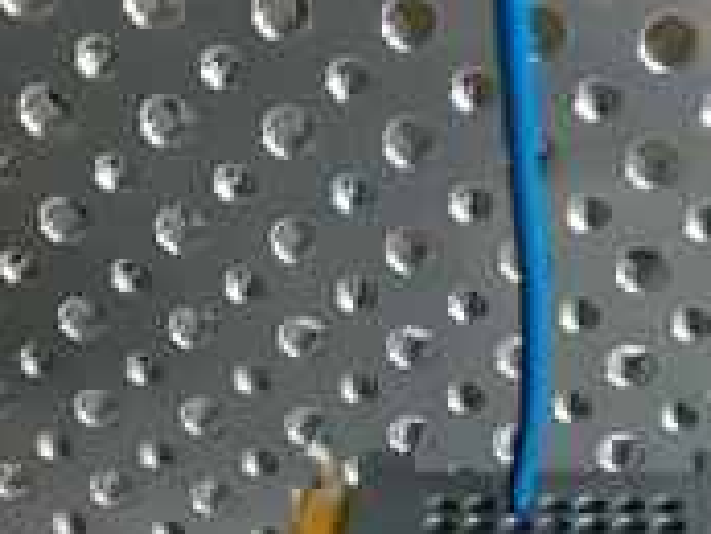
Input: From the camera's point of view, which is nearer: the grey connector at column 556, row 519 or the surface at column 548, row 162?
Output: the grey connector at column 556, row 519
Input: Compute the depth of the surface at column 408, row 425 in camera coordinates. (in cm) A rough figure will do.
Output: about 24 cm
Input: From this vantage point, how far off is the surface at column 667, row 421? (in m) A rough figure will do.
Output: about 0.23 m
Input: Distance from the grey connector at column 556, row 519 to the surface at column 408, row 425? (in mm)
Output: about 124 mm
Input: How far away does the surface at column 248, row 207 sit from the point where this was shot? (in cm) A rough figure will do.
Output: about 22 cm
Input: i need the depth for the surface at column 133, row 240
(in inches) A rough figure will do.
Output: about 9 in
